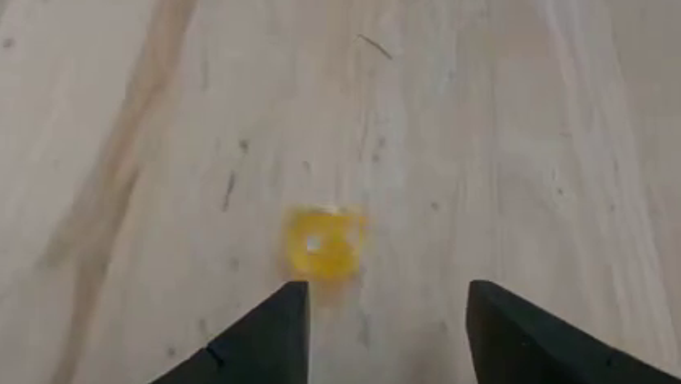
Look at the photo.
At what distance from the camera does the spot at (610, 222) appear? 14.6 cm
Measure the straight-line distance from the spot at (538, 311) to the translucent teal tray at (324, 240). I'd need a view that shows the translucent teal tray, and this one doesn't.
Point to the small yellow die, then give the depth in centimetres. (324, 244), 12.6 cm
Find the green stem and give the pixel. I can't answer that: there isn't a green stem in the photo.
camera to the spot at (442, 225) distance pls 13.5 cm
